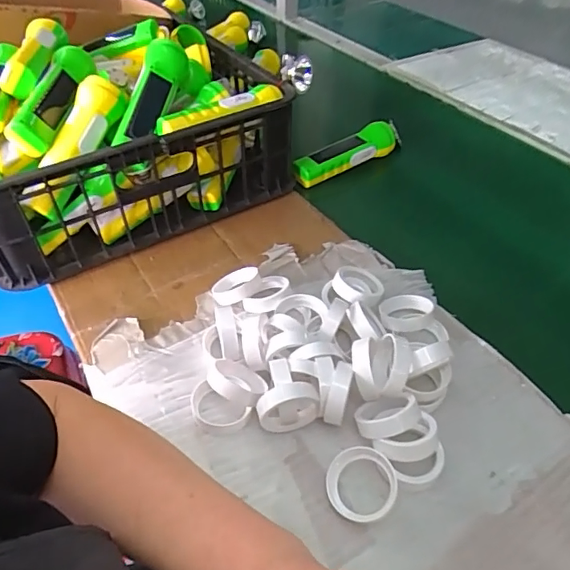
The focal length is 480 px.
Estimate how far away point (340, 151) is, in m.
0.625
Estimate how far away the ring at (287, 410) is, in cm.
41.2
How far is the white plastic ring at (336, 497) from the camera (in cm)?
37.7
